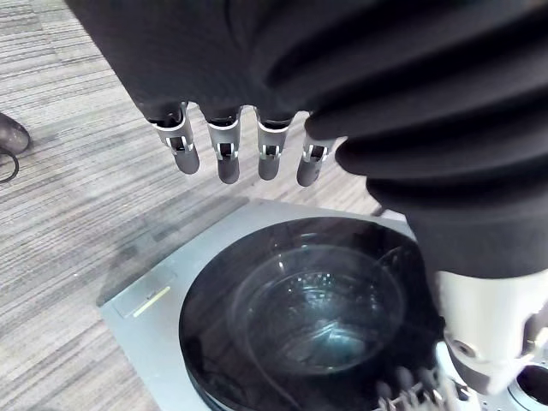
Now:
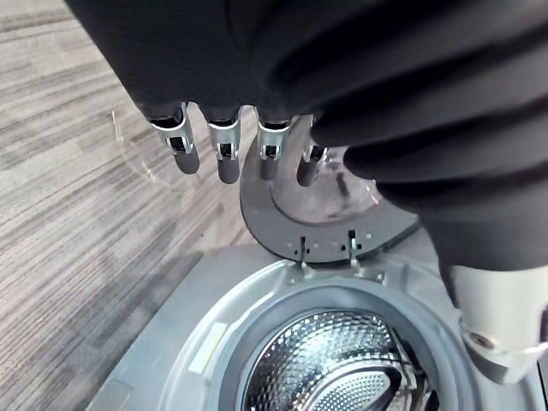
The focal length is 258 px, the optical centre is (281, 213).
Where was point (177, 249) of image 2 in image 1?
[229, 190]
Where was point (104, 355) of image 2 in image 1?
[159, 248]
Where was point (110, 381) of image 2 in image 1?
[159, 266]
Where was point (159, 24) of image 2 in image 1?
on the gripper
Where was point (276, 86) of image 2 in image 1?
on the gripper
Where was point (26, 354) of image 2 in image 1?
[111, 226]
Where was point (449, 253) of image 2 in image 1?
on the gripper
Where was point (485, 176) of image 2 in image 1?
on the gripper
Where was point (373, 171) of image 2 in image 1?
on the gripper
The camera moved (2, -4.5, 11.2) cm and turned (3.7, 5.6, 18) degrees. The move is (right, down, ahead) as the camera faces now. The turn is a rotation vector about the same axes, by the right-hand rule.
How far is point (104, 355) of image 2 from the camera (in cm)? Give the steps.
Match in image 1: (159, 248)
Lens distortion: small
With the camera's turn undone = (159, 248) rotated by (-3.7, -5.6, -18) degrees = (146, 310)
Parallax in y = 310 - 355 = -45 px
Pixels from centre = 310 - 213 = 97 px
Depth = (focal length * move down - pixels from centre * move ahead) / parallax = (258 * (-4.5) - 97 * 11.2) / (-45) = (-1161 - 1086.4) / (-45) = -2247.4 / (-45) = 49.9 cm
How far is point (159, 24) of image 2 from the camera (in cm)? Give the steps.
Match in image 1: it moves with the camera, so can't triangulate
Depth ~ 6.2 cm
